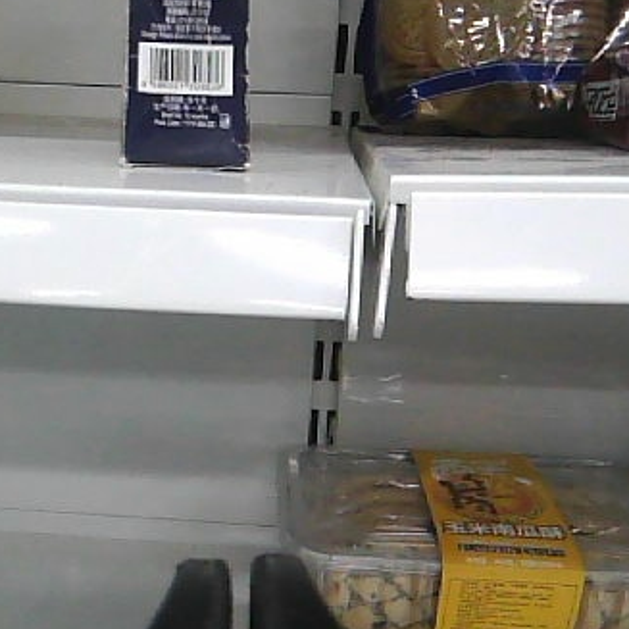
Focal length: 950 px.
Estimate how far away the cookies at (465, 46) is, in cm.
46.0
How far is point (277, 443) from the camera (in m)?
0.658
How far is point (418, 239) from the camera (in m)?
0.250
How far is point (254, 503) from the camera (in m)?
0.673
